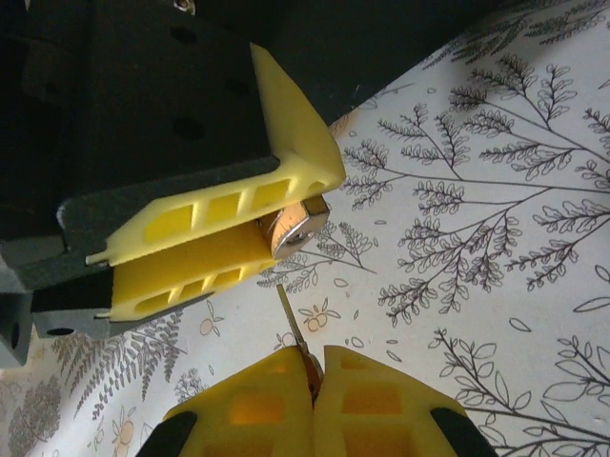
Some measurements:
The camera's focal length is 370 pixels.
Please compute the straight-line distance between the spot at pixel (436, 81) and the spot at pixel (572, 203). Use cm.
7.6 cm

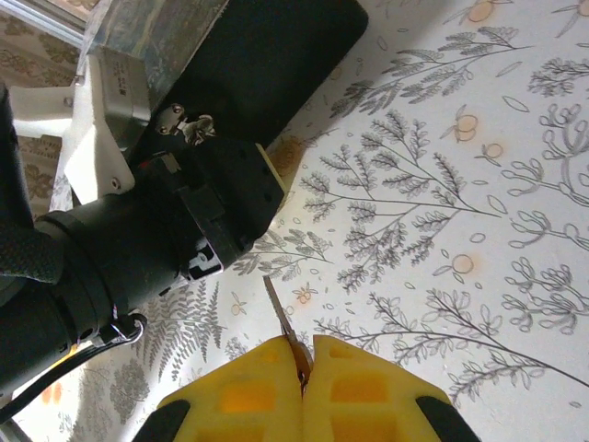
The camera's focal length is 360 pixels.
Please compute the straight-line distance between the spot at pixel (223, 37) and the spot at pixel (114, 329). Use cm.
15.1 cm

